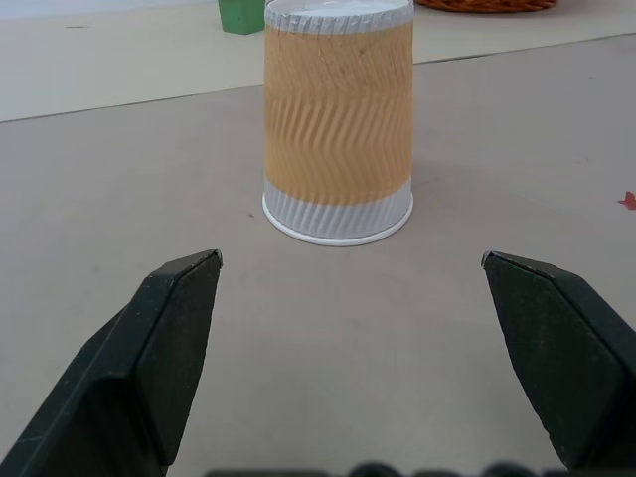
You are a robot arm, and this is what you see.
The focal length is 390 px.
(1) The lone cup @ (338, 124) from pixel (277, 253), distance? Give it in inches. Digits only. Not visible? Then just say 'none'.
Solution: 2.3
